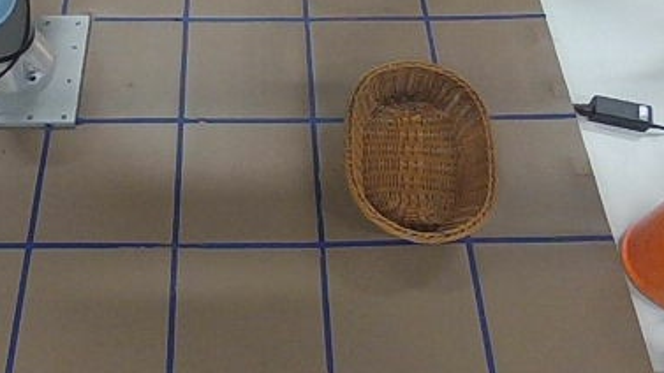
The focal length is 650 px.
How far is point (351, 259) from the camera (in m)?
1.051
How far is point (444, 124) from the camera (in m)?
1.156
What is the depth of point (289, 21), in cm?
129.9
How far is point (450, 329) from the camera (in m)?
0.996
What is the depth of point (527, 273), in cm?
103.3
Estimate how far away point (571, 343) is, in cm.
98.0
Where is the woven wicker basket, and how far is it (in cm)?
(421, 152), 112.6 cm
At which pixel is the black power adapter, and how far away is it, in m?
(599, 108), 1.263 m
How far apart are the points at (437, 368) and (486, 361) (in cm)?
7.7
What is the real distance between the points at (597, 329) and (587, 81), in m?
0.547
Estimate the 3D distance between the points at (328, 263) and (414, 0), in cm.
59.5
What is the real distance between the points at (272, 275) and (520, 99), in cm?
57.3
